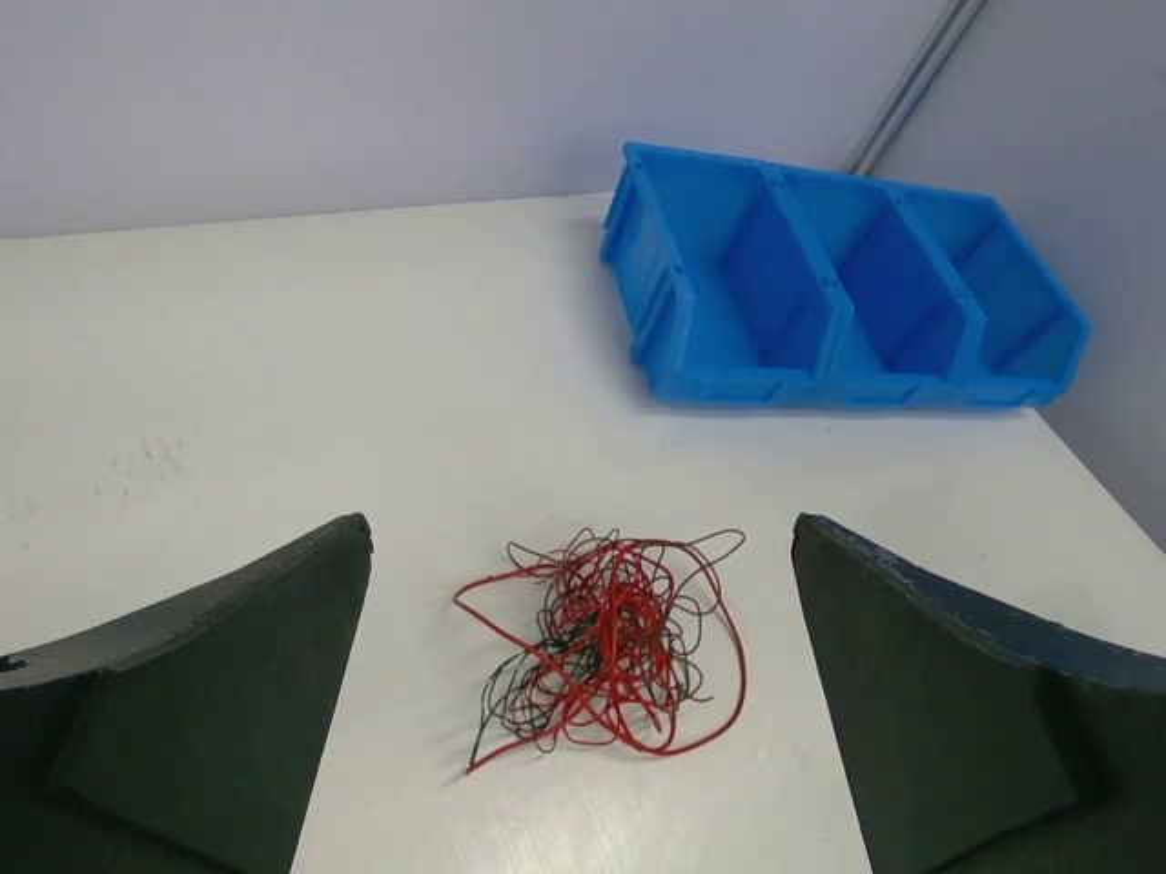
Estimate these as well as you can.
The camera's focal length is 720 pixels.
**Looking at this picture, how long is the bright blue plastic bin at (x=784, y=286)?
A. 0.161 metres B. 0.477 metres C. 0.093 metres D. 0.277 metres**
B

